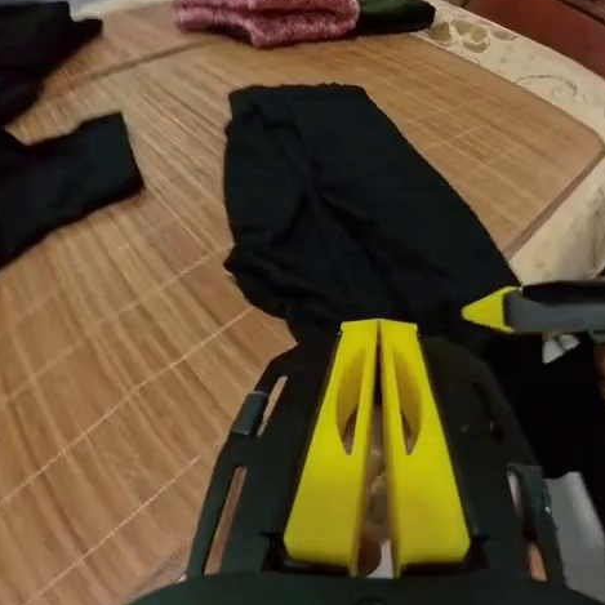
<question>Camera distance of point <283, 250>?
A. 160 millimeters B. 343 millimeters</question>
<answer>B. 343 millimeters</answer>
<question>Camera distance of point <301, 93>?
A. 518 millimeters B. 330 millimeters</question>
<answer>A. 518 millimeters</answer>
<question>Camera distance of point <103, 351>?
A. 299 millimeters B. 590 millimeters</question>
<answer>A. 299 millimeters</answer>
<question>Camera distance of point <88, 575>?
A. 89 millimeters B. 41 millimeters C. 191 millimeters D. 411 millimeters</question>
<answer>C. 191 millimeters</answer>
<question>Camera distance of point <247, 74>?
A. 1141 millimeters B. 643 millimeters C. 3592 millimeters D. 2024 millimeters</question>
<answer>B. 643 millimeters</answer>
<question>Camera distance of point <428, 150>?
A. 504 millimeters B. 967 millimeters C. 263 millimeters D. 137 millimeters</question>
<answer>A. 504 millimeters</answer>
